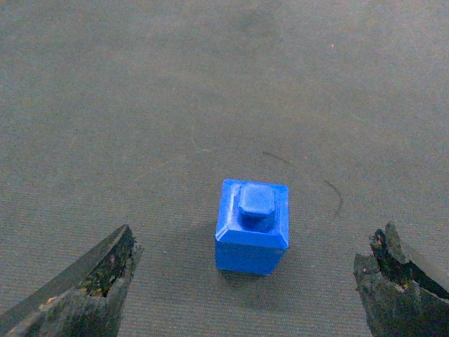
- Can you tell whether the big blue container at column 251, row 234 is broader than 110 millimeters? Reply YES or NO.
- NO
- depth of the big blue container at column 251, row 234
No need to be exact.
- 172 millimeters
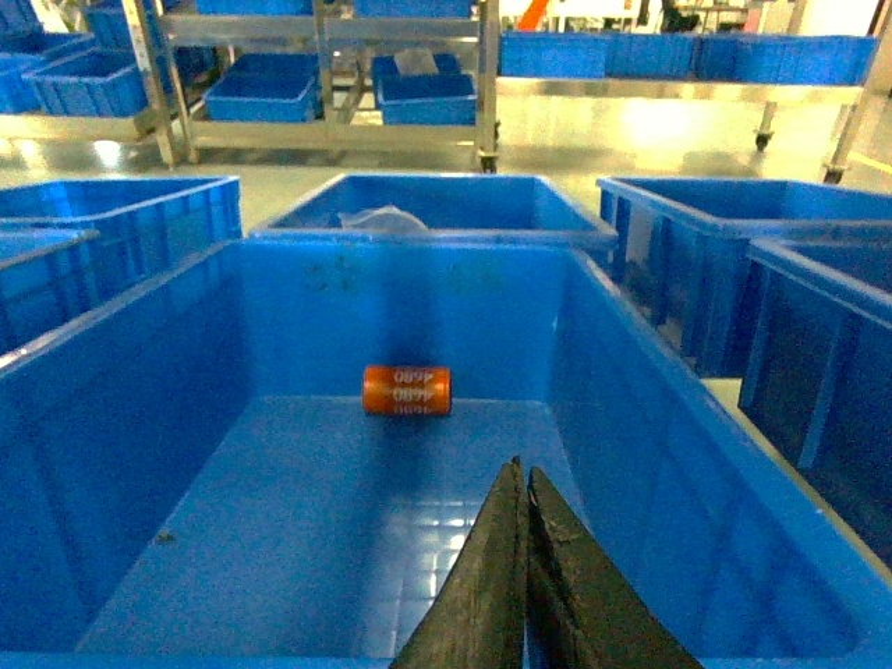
- Can you tell whether the orange cap at column 395, row 390 is broader than 29 millimeters? Reply YES or NO.
- YES
- depth of the orange cap at column 395, row 390
No need to be exact.
- 507 millimeters
